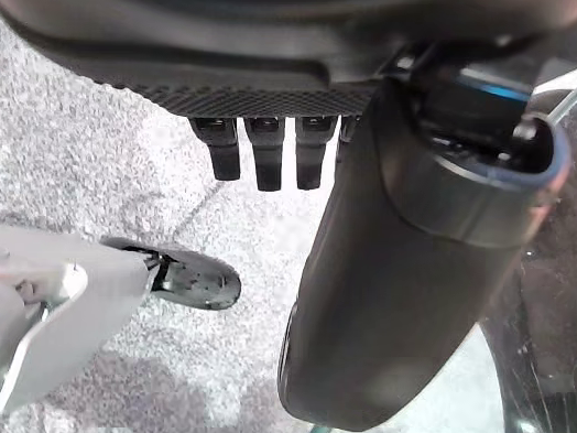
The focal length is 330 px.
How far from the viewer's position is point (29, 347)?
15.9 centimetres

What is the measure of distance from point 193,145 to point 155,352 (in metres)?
0.288

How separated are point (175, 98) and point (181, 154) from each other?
0.405 metres

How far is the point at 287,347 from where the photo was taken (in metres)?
0.089

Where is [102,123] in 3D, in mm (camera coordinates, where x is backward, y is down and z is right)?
(-448, -124, -251)

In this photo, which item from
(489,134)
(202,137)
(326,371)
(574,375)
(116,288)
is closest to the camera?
(489,134)

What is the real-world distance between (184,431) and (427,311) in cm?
49.8

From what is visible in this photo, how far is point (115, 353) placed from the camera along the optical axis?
1.429ft

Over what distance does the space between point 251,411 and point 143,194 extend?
13.40 inches

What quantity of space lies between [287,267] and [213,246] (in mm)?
119

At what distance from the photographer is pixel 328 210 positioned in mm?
66

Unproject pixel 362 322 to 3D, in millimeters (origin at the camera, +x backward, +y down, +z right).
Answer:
(-66, 21, 15)

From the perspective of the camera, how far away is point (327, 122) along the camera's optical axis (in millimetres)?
131

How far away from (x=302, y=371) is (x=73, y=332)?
0.167 meters

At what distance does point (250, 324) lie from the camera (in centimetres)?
49.0

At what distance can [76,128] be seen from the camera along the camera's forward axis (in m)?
0.441

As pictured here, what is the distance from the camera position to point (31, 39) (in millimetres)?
53

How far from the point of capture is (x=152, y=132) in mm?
464

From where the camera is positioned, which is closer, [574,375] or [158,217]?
[574,375]

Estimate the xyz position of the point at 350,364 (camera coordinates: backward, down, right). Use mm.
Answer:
(-74, 33, 14)

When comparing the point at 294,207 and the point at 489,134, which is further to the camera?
the point at 294,207

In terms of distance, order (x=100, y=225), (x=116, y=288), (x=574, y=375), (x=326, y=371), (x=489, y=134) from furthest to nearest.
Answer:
1. (x=100, y=225)
2. (x=116, y=288)
3. (x=574, y=375)
4. (x=326, y=371)
5. (x=489, y=134)

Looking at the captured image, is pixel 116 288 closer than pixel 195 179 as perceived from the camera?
Yes
